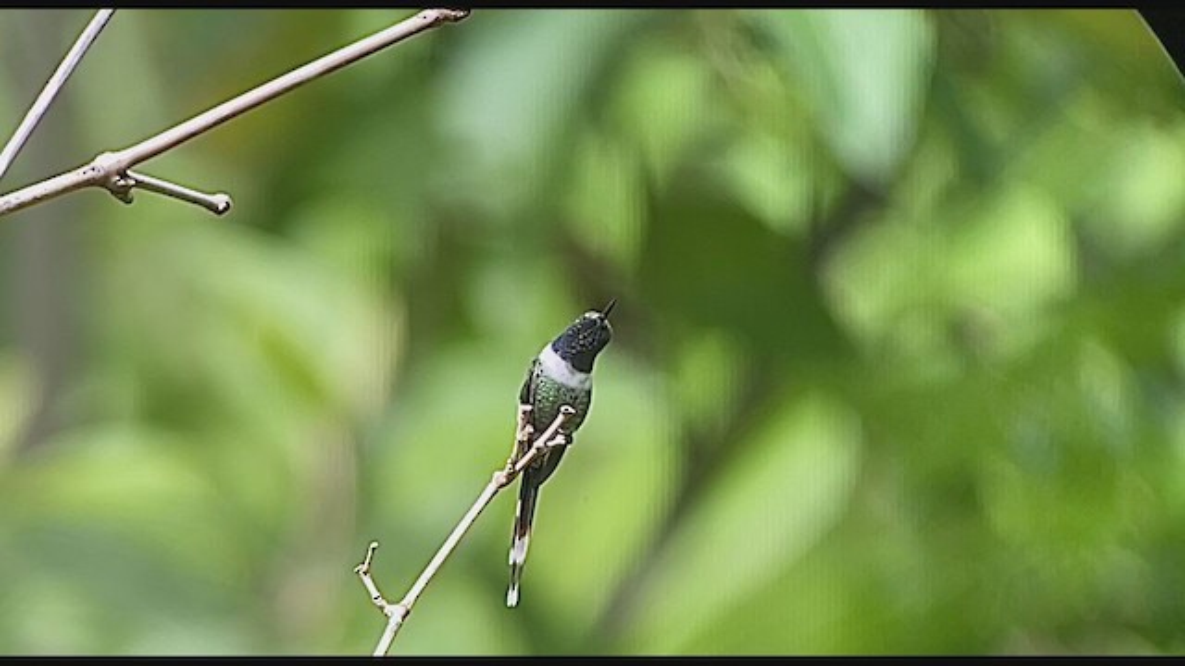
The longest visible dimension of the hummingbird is 8.6cm.
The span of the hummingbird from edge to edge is 1.8cm.
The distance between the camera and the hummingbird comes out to 75.5cm.
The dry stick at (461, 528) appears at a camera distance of 69.4cm.
